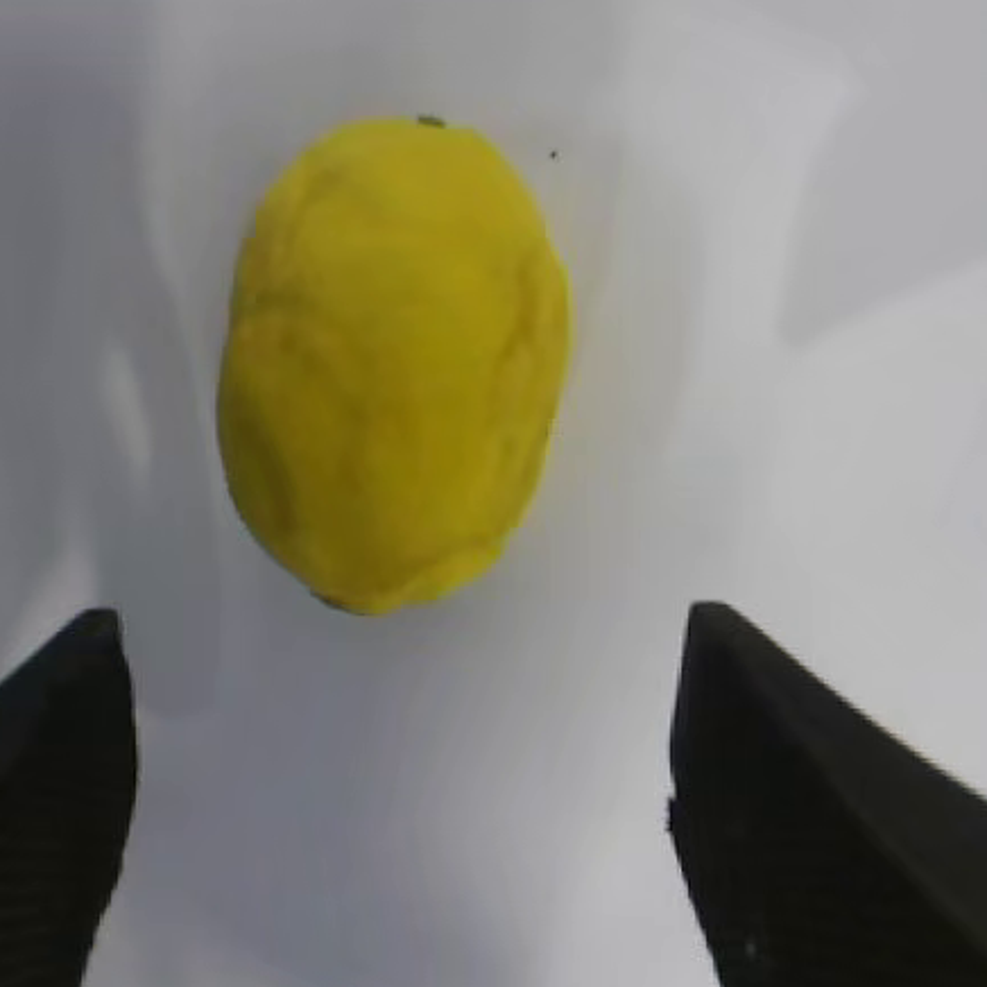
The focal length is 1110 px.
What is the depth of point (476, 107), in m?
0.174
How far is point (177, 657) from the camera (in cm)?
20.6
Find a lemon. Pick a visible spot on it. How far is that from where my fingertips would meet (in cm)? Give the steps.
Where the fingertips would meet: pixel (394, 682), depth ≈ 12.1 cm
Lemon: pixel (395, 365), depth ≈ 14.0 cm
Ahead = object depth − fingertip depth = 14.0 − 12.1 = 1.9 cm
Right of the fingertips ≈ 0.0 cm
Down from the fingertips ≈ -3.6 cm
Total distance = √(ahead² + right² + down²) = √(1.9² + 0.0² + (-3.6)²) = 4.1 cm
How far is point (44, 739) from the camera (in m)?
0.093
